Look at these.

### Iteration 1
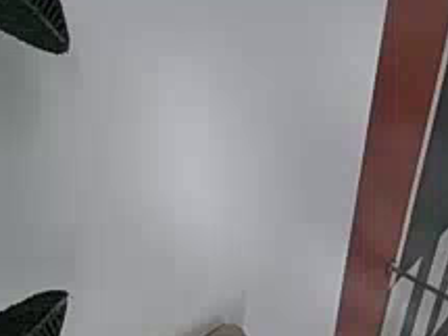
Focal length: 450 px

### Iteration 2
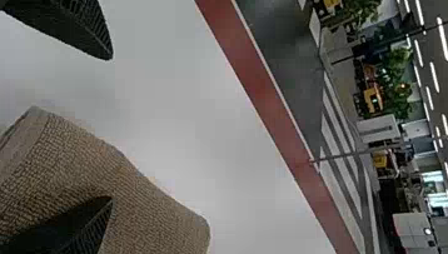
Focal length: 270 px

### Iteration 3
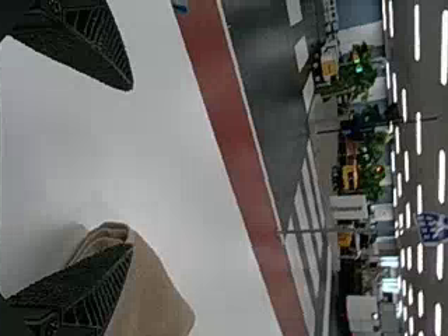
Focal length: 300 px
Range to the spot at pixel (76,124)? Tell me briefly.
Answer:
Somewhere near 31.9cm.
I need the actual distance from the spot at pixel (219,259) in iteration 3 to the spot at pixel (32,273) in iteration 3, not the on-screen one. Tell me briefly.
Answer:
About 36.8cm.
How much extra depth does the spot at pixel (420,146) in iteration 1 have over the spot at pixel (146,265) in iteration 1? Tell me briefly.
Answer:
Roughly 265.0cm farther from the camera.
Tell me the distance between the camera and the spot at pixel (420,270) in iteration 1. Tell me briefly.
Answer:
401.3cm from the camera.
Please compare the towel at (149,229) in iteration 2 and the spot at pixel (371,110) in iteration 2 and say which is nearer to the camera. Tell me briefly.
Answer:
Should be the towel at (149,229) in iteration 2.
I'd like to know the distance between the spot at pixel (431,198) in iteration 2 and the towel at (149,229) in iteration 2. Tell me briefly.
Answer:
roughly 981.6cm
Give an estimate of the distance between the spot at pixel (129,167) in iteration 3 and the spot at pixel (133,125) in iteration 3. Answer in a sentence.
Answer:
My estimate is 5.5cm.
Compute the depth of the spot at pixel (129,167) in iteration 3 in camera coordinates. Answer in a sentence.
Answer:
The spot at pixel (129,167) in iteration 3 sits about 38.6cm away.
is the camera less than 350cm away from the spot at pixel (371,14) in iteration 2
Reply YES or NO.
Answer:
NO
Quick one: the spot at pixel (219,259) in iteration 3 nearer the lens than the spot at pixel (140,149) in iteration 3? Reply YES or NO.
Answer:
NO
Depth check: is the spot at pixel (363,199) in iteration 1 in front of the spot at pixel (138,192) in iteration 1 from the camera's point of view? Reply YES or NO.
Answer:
NO
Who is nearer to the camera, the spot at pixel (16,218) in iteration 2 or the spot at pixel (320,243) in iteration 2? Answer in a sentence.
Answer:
The spot at pixel (16,218) in iteration 2 is nearer the lens.
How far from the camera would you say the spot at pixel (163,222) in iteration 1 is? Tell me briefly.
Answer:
Maybe 32.0cm.
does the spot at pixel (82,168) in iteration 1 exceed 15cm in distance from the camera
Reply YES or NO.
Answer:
YES
